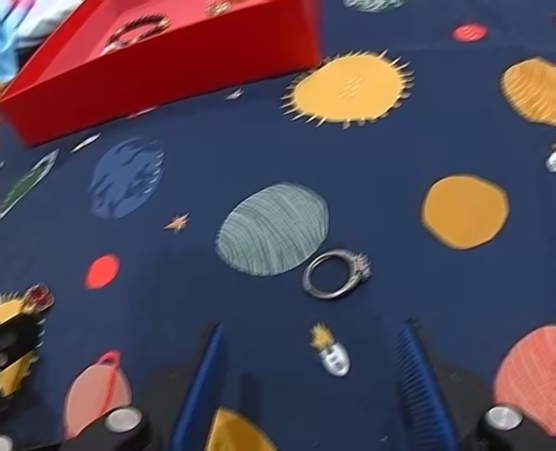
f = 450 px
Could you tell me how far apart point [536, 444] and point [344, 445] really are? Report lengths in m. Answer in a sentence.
A straight line from point [536, 444] to point [344, 445] would be 0.076 metres long.

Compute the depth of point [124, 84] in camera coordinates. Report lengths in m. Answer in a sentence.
As far as I can tell, point [124, 84] is 0.267 metres from the camera.

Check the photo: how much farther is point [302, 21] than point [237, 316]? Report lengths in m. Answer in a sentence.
The offset in depth of point [302, 21] relative to point [237, 316] is 0.061 metres.

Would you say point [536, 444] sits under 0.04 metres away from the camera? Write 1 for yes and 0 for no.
0

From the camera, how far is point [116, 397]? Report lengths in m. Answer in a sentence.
Relative to the camera, point [116, 397] sits at a depth of 0.162 metres.

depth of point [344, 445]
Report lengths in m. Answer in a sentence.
From the viewpoint of this photo, point [344, 445] is 0.127 metres away.

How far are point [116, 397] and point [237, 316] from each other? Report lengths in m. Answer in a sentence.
Between point [116, 397] and point [237, 316], the distance is 0.061 metres.

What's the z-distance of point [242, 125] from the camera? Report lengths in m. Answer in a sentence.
The distance from the camera to point [242, 125] is 0.239 metres.

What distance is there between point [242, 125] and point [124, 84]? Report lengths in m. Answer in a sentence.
Measured point to point, point [242, 125] and point [124, 84] are 0.092 metres apart.

